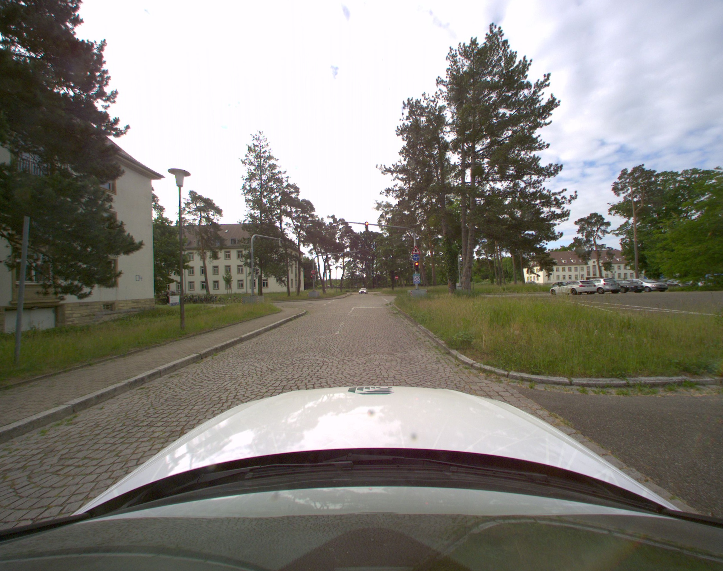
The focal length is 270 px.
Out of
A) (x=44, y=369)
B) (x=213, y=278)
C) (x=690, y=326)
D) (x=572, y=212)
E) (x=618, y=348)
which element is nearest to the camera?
(x=618, y=348)

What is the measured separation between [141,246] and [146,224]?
657 inches

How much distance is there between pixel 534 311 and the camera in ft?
26.4

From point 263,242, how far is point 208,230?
26.3 meters

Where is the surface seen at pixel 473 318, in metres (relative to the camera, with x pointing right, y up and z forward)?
(3.24, -1.04, 8.20)

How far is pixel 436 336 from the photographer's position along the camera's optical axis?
8100 mm

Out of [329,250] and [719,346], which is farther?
[329,250]

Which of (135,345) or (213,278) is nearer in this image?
(135,345)

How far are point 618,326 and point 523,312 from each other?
210 cm

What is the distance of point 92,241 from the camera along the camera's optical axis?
357 inches

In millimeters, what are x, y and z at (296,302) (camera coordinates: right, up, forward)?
(-8306, -2149, 32263)

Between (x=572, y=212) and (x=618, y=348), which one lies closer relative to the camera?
(x=618, y=348)

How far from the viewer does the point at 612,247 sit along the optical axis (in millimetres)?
77925

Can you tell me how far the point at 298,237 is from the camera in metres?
41.3

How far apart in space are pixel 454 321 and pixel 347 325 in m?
4.30

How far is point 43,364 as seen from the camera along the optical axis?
5176mm

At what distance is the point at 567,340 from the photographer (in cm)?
520

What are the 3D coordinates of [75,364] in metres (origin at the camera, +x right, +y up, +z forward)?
(-5.87, -1.60, 5.44)

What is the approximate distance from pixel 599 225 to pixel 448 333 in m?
99.7

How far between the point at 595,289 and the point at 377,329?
1052 inches

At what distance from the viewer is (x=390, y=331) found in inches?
367

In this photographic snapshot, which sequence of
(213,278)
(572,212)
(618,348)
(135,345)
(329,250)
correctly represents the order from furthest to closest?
(213,278)
(329,250)
(572,212)
(135,345)
(618,348)

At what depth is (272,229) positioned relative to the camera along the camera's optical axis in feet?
125
